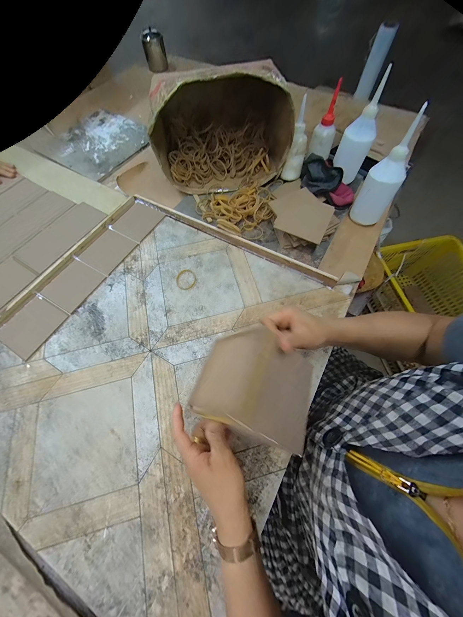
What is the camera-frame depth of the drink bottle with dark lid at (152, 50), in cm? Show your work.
Edge pixels: (148, 26), (159, 73)
True span across the view ~ 19.8 cm
Span in pixels = sqrt((159 - 148)**2 + (73 - 26)**2) = 48 px
Focal length ~ 210 px
Distance from the camera = focal length * true span / span in pixels = 210 * 19.8 / 48 = 86.6 cm
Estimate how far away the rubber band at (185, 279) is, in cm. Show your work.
Edge pixels: (186, 269), (186, 290)
True span across the view ~ 4.8 cm
Span in pixels = 290 - 269 = 21 px
Distance from the camera = focal length * true span / span in pixels = 210 * 4.8 / 21 = 48.0 cm
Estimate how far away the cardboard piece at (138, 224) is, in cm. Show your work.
Edge pixels: (152, 207), (125, 236)
True span across the view ~ 10.2 cm
Span in pixels = sqrt((152 - 125)**2 + (236 - 207)**2) = 40 px
Distance from the camera = focal length * true span / span in pixels = 210 * 10.2 / 40 = 53.5 cm
